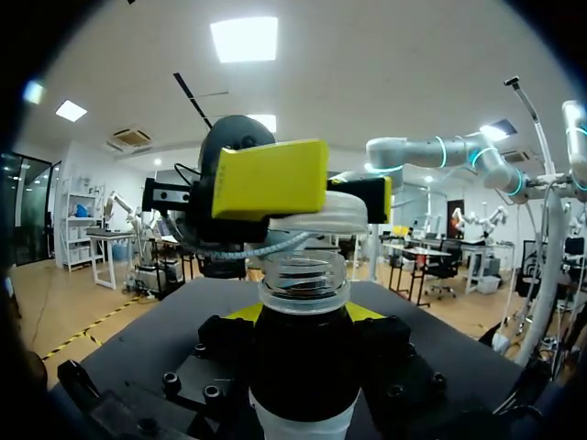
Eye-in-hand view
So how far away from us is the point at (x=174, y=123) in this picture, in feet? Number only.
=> 6.4
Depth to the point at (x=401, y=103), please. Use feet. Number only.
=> 5.3
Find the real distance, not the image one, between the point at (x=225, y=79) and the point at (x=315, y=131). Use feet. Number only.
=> 4.8
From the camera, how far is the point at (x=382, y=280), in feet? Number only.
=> 10.0
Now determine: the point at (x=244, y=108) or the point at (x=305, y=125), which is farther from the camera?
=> point at (x=305, y=125)
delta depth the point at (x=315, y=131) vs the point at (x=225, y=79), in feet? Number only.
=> 3.7
